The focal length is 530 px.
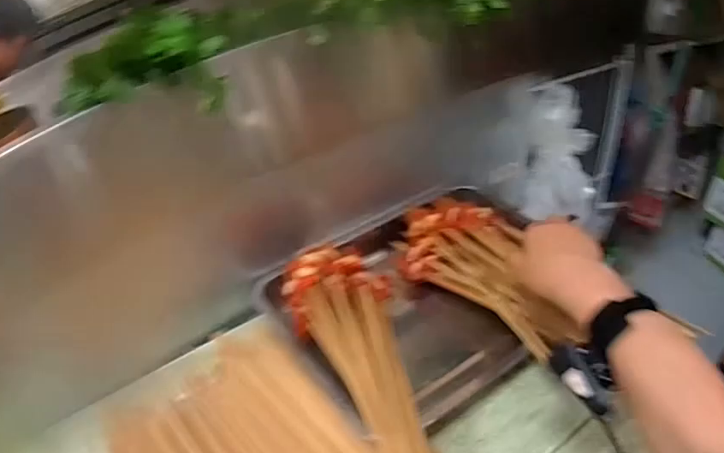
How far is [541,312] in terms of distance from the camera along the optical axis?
56.8 cm

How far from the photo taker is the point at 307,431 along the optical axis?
0.510 meters

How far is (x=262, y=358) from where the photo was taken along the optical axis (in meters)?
0.579

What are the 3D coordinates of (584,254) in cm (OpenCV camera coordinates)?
(20.1, 1.9, 44.5)

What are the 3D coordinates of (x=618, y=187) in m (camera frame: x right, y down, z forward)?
(0.719, -0.133, 1.354)

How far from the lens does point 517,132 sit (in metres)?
0.878

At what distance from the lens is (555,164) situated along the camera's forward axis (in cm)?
87.2

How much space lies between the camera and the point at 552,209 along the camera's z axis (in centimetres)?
90.9

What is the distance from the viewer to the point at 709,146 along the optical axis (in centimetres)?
194.4

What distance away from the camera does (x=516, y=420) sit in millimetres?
541

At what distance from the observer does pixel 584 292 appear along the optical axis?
408 millimetres
